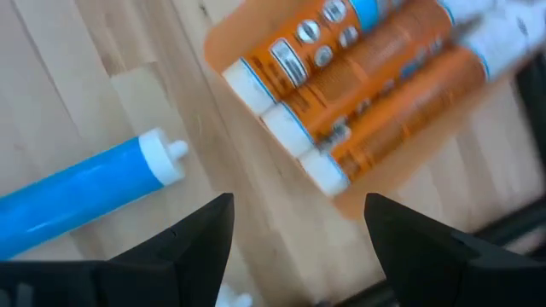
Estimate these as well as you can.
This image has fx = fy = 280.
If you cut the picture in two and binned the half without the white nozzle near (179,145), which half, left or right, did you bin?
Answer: right
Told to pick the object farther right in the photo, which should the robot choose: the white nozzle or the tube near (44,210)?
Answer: the white nozzle
